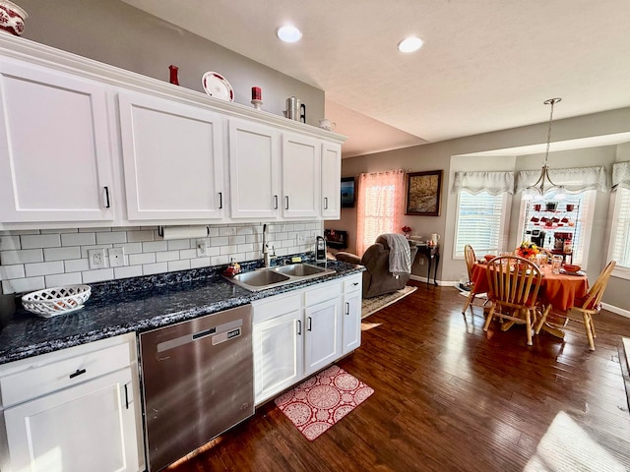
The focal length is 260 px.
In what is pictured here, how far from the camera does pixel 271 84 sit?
7.63 ft

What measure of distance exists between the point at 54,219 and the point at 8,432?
35.4 inches

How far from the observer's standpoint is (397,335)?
299cm

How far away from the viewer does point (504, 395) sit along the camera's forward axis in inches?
80.8

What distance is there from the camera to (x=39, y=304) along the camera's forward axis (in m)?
1.24

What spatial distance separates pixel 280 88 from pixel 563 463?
11.1 ft

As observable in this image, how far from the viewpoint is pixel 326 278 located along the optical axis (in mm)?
2123

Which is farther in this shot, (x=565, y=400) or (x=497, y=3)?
(x=565, y=400)

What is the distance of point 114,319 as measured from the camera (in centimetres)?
129

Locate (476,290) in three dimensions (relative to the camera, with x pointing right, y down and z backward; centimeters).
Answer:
(206, 70, -325)

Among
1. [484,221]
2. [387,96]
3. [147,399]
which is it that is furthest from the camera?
[484,221]

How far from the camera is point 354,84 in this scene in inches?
101

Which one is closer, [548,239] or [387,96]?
[387,96]

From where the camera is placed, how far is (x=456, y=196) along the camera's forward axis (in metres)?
4.71

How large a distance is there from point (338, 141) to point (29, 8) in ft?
7.01

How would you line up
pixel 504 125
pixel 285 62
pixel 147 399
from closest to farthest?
pixel 147 399, pixel 285 62, pixel 504 125

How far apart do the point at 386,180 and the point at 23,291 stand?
18.2 feet

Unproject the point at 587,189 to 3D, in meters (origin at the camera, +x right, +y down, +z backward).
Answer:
(4.07, -0.70, -3.82)

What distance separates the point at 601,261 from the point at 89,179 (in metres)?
5.97

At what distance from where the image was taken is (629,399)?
6.59 ft

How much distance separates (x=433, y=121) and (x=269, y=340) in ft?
11.9

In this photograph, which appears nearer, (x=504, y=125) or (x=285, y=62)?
(x=285, y=62)

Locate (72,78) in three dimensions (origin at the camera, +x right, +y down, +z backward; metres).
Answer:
(-1.19, -0.78, -1.25)
